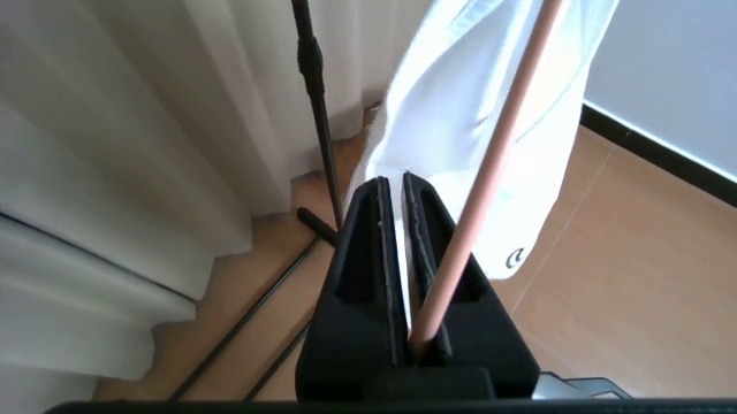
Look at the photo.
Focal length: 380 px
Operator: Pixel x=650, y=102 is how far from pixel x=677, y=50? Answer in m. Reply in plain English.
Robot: The straight-line distance between pixel x=677, y=50 and pixel x=650, y=102 is 0.207 metres.
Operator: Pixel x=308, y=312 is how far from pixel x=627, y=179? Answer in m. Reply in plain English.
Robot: The straight-line distance between pixel x=627, y=179 and pixel x=308, y=312 is 1.229 metres.
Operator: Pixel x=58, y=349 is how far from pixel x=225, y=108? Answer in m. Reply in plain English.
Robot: The straight-line distance between pixel x=225, y=108 and pixel x=58, y=349 is 0.628 metres.
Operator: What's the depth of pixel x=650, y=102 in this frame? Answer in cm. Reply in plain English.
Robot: The depth of pixel x=650, y=102 is 130.0 centimetres.
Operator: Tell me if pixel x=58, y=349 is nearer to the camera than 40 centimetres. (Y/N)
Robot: N
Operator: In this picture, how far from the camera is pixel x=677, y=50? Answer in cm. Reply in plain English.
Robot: Pixel x=677, y=50 is at a depth of 113.3 centimetres.
